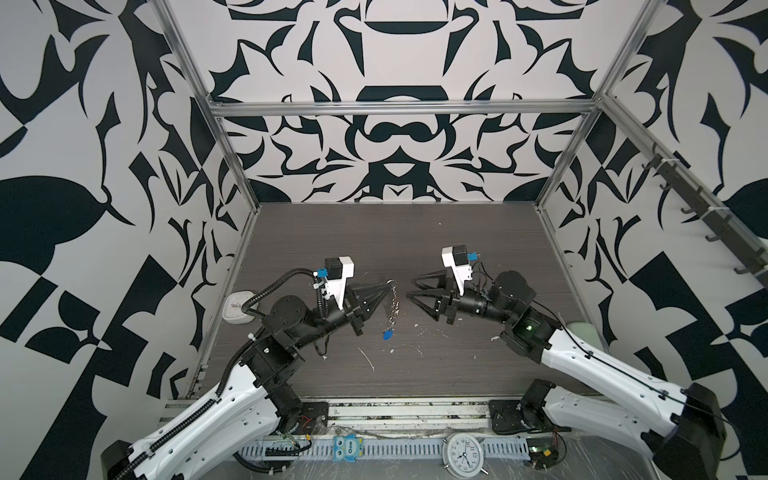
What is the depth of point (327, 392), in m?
0.806
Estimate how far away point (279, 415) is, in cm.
62.7
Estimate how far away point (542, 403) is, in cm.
63.8
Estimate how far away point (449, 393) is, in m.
0.792
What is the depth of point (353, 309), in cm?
53.3
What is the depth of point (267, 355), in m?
0.521
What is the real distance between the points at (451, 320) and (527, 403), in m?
0.287
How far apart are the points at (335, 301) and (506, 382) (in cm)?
55.7
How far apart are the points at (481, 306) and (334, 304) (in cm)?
28.5
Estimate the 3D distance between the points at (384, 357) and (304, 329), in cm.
41.8
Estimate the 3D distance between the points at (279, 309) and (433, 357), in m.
0.522
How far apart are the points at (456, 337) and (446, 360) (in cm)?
7.6
